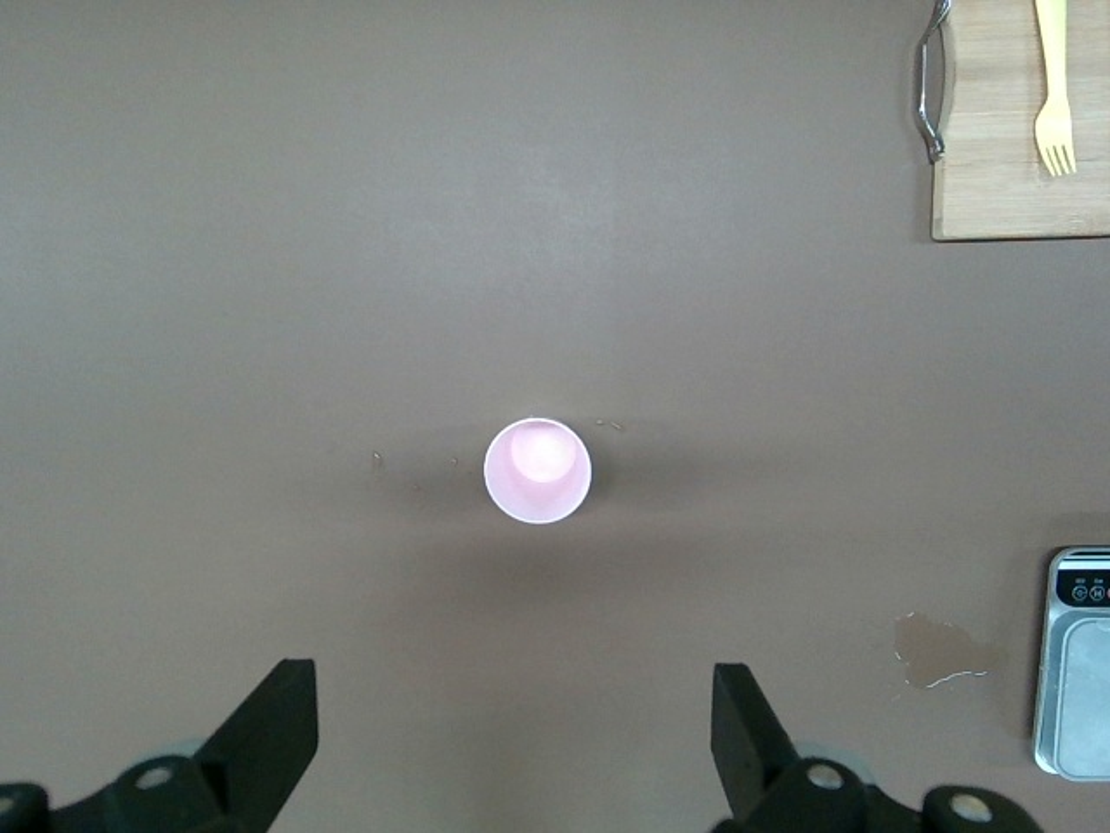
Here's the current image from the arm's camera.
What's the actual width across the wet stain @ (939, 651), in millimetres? 58 mm
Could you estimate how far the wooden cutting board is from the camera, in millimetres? 519 mm
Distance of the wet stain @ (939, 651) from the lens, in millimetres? 582 mm
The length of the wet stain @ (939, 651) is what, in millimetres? 88 mm
